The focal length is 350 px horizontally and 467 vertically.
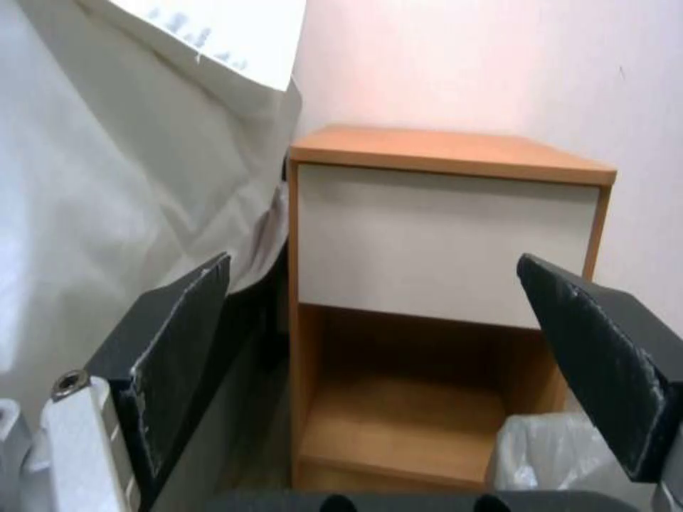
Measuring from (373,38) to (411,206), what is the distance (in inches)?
14.98

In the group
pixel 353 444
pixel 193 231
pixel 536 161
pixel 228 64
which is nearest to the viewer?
pixel 228 64

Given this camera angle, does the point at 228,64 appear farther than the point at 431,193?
No

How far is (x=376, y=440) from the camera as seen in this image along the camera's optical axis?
0.579 m

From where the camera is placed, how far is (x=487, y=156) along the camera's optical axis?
16.21 inches

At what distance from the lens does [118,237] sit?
0.176 meters

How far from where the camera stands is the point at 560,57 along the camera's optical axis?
2.144 feet

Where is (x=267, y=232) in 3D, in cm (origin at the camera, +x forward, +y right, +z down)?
(49.1, -10.5, -2.3)

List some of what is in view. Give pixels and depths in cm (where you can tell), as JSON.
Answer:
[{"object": "bag", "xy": [548, 449], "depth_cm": 30.5}, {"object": "table", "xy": [448, 152]}]

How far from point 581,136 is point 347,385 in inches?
23.33

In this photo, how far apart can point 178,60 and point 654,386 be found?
0.662 feet

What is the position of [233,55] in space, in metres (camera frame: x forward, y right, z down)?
(0.170, -0.053, -0.074)

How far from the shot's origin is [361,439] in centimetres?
58.2

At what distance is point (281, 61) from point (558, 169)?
0.336 m

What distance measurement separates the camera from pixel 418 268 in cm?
44.4

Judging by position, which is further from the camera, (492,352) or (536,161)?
(492,352)

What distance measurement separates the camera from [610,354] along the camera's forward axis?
0.083 m

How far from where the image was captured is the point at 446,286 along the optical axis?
44.5 centimetres
